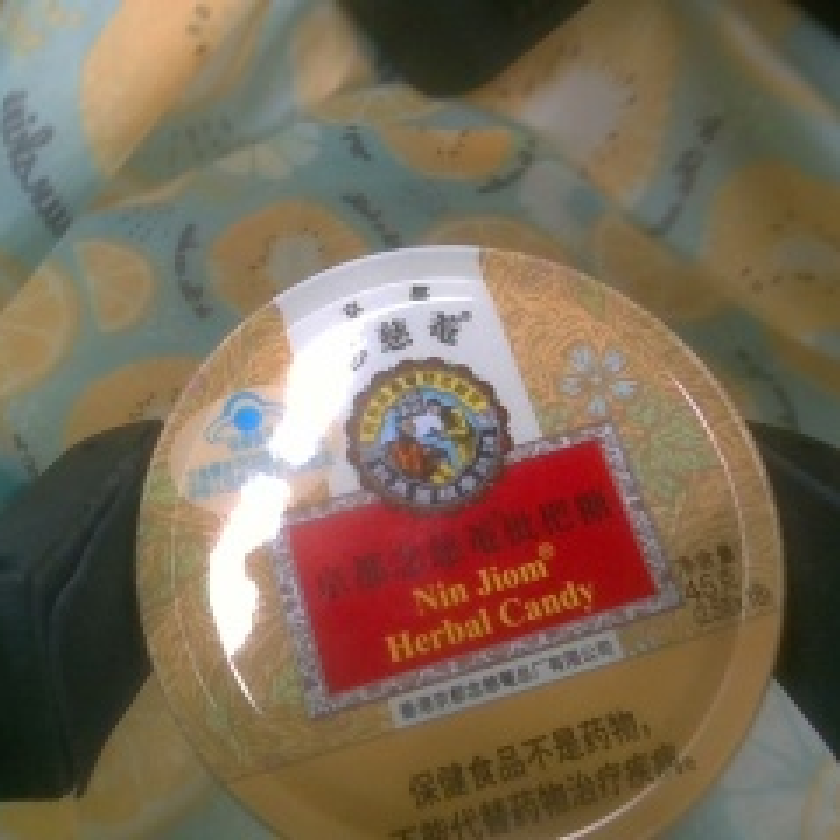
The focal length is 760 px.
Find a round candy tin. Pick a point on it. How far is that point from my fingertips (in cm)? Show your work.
Where the fingertips would meet: pixel (432, 470), depth ≈ 11.4 cm
Round candy tin: pixel (463, 572), depth ≈ 7.2 cm
Forward = object depth − fingertip depth = 7.2 − 11.4 = -4.2 cm
Right of the fingertips ≈ -0.1 cm
Down from the fingertips ≈ 0.7 cm
Straight-line distance = √(forward² + right² + down²) = √((-4.2)² + (-0.1)² + 0.7²) = 4.3 cm
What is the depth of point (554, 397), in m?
0.076
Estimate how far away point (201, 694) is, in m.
0.070
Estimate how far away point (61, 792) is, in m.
0.066
